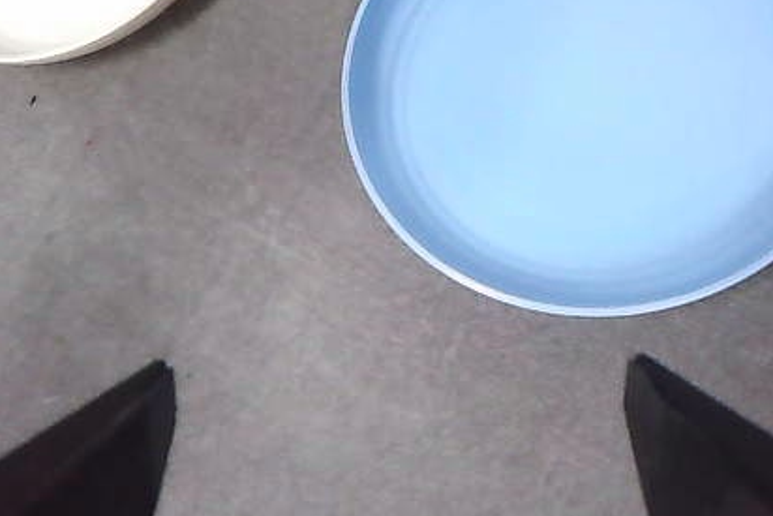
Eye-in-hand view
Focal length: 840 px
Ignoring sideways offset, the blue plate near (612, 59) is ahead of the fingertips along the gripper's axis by 0.239 m.
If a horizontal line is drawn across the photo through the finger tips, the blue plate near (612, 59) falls above it.
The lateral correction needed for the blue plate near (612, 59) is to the right.
